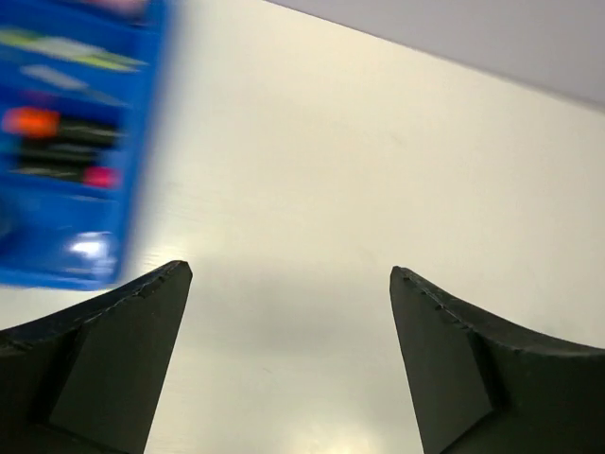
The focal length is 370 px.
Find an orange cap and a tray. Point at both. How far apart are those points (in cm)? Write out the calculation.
Orange cap: at (32, 121), depth ≈ 36.7 cm
Tray: at (127, 161), depth ≈ 33.7 cm
Difference in the image plane ≈ 11.9 cm
Depth difference = 36.7 - 33.7 = 3.0 cm
Straight-line distance = √(difference in the image plane² + depth difference²) = √(11.9² + 3.0²) = 12.3 cm
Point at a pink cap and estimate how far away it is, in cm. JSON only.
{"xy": [98, 176], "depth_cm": 38.0}
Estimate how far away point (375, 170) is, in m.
0.493
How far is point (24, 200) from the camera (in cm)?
37.0
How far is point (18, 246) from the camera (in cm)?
36.4
